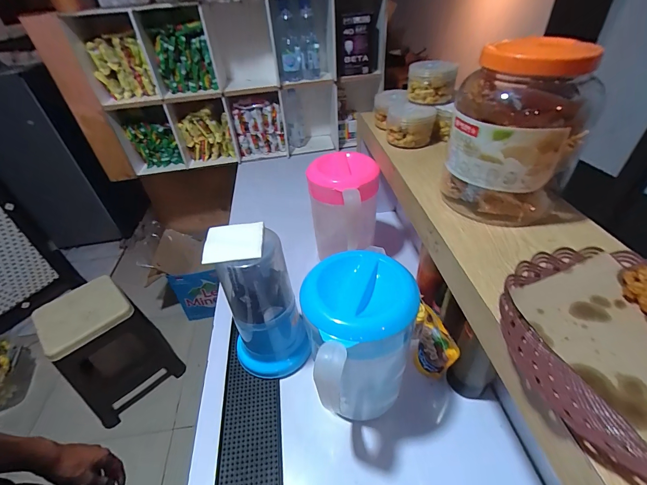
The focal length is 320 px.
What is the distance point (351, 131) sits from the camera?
4.491 feet

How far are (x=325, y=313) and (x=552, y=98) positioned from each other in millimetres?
367

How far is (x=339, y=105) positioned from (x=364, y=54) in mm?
224

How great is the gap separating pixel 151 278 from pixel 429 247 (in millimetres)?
1424

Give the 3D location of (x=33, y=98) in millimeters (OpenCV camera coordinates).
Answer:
(-1412, -700, 1559)

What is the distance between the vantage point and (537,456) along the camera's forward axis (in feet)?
1.49

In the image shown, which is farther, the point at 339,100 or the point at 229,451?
the point at 339,100

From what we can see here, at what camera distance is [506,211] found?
1.396ft

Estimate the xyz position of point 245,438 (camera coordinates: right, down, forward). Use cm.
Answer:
(-12.9, 32.2, 52.6)

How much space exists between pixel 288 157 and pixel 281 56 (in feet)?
1.19

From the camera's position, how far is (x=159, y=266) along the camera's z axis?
4.795 ft

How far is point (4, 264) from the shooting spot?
1561mm

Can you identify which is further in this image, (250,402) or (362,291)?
(250,402)

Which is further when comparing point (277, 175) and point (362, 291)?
point (277, 175)

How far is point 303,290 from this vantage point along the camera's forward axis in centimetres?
42.6

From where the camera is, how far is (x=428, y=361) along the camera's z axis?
558 mm

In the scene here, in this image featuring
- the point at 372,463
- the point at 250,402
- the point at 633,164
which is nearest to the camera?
the point at 372,463

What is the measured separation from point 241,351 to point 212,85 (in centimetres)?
92.7

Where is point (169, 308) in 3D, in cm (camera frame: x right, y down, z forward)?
(-87.5, 37.3, 181.6)

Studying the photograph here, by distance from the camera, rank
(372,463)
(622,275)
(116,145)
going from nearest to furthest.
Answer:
(622,275), (372,463), (116,145)

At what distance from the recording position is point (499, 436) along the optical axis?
19.16 inches

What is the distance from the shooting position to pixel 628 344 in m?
0.28

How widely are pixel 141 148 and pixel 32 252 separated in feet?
3.20
